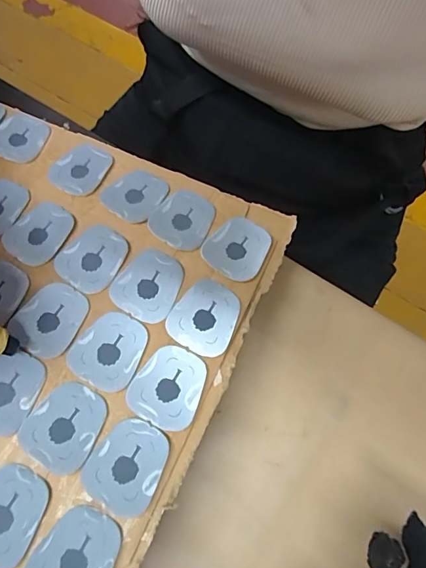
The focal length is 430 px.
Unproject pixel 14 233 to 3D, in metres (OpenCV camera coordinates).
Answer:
(-0.116, -0.029, 0.250)

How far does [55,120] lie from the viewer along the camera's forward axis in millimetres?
302

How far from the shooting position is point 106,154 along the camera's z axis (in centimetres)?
27.9

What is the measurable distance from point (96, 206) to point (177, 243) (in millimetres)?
56

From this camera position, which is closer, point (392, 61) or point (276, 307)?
point (392, 61)

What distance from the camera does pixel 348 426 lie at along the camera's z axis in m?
0.248

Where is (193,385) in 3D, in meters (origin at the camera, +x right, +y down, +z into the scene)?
(-0.010, 0.050, 0.213)

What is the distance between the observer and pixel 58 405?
206mm

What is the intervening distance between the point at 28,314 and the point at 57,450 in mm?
72

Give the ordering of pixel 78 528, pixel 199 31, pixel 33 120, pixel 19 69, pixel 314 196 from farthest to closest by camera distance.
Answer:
pixel 19 69
pixel 314 196
pixel 33 120
pixel 199 31
pixel 78 528

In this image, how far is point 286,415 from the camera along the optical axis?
9.99 inches

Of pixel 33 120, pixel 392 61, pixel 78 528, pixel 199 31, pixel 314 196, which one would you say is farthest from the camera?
pixel 314 196

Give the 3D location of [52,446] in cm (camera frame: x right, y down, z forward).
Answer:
(-7.4, 7.5, 19.8)

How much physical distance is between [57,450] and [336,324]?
6.86 inches

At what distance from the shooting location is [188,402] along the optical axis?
0.209m

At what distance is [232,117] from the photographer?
0.376 metres

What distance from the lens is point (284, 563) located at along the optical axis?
226 millimetres

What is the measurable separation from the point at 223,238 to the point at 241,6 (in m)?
0.123

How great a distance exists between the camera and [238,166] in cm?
39.5

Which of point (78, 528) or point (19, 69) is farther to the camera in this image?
point (19, 69)

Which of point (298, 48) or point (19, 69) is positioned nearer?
point (298, 48)

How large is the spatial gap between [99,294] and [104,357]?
3.5 cm

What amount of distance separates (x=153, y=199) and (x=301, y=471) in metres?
0.180
